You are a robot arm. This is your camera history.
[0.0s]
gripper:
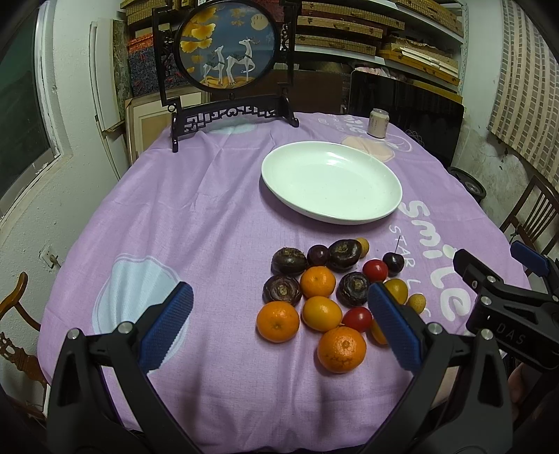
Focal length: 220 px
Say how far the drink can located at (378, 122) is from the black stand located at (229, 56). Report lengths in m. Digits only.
0.489
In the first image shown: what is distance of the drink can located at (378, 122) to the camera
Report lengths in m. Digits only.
0.575
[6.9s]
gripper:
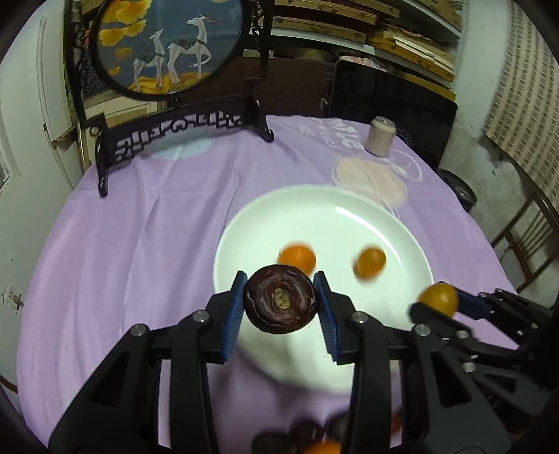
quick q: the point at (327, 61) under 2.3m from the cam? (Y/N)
Y
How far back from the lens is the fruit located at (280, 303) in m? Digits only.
0.106
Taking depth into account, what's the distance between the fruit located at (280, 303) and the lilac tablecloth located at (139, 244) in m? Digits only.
0.221
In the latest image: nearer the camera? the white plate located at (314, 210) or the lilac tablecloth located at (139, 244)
lilac tablecloth
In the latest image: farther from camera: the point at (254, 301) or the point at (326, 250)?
point at (326, 250)
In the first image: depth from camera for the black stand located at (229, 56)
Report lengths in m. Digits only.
0.450
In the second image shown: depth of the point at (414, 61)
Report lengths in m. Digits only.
0.812
